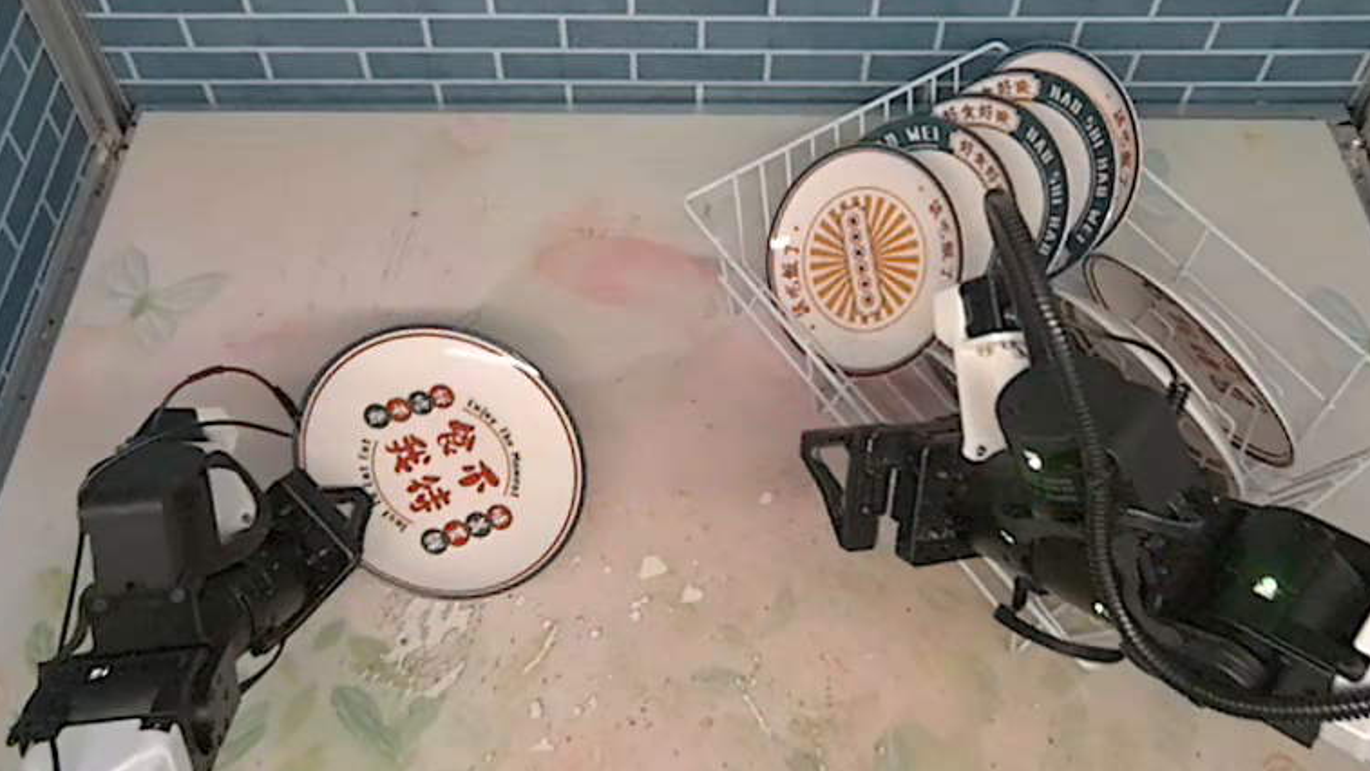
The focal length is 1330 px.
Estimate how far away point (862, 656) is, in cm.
91.2
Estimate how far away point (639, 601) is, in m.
0.935
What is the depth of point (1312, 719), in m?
0.527
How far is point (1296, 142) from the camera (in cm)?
123.5
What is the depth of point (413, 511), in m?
0.875
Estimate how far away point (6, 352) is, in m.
1.111
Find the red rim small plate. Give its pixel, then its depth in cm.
(1121, 114), 103.0 cm
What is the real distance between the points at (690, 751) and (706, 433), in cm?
24.2
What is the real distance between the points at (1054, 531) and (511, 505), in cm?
43.0
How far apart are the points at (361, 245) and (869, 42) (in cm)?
48.6
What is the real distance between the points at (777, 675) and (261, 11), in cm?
72.5
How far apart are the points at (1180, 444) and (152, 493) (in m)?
0.474
